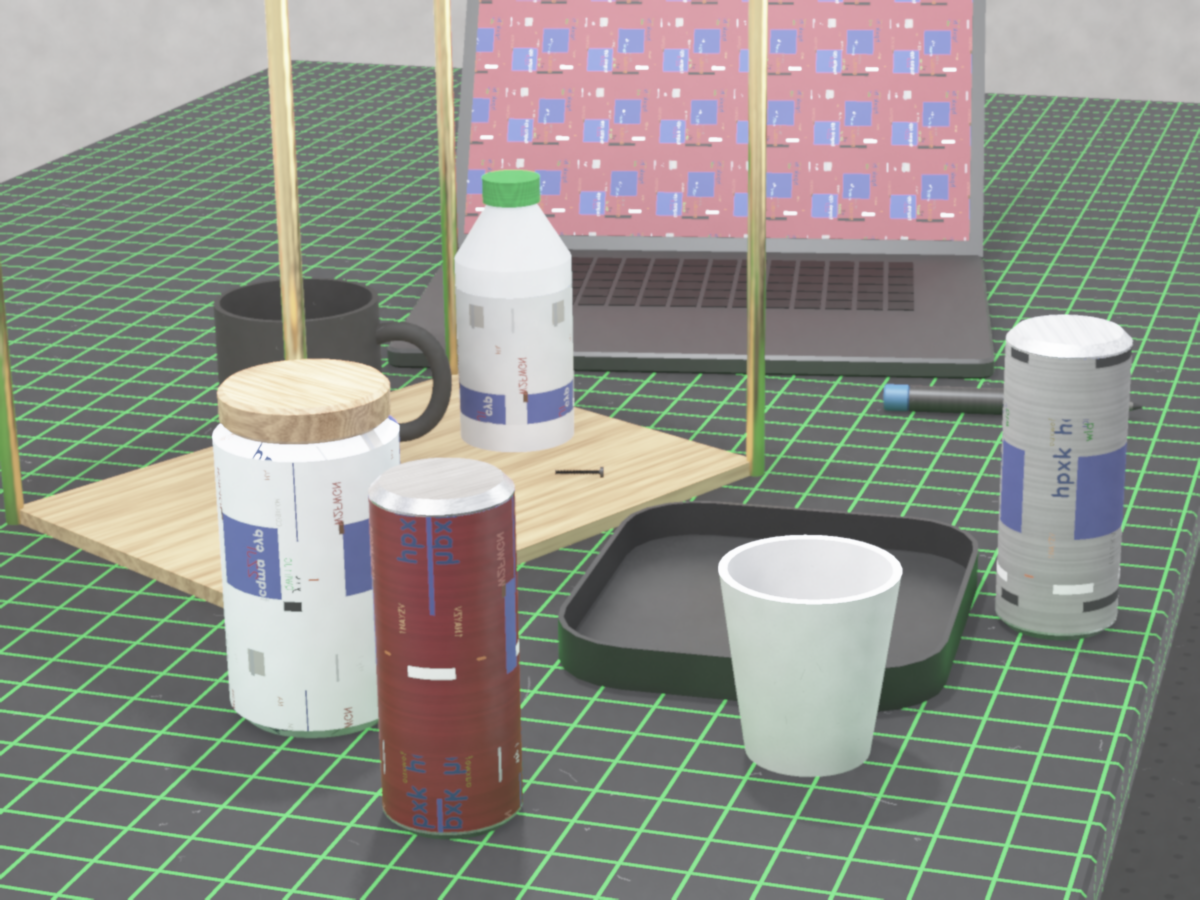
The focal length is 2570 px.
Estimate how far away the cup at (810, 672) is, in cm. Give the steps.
True size ≈ 9.7 cm
Opposite edges: (810, 536), (810, 776)
Size in the image = 776 − 536 = 240 px
Distance from the camera = focal length × true size ÷ size in the image = 2570 × 9.7 ÷ 240 = 103.9 cm
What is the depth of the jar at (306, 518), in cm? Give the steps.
True size ≈ 15.1 cm
Opposite edges: (306, 360), (306, 737)
Size in the image = 737 − 360 = 377 px
Distance from the camera = focal length × true size ÷ size in the image = 2570 × 15.1 ÷ 377 = 102.9 cm
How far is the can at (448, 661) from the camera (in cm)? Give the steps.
True size ≈ 14.0 cm
Opposite edges: (439, 458), (457, 838)
Size in the image = √((457 − 439)² + (838 − 458)²) = 380 px
Distance from the camera = focal length × true size ÷ size in the image = 2570 × 14.0 ÷ 380 = 94.7 cm
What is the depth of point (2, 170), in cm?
386.4
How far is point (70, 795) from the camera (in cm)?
98.8
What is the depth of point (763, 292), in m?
1.290
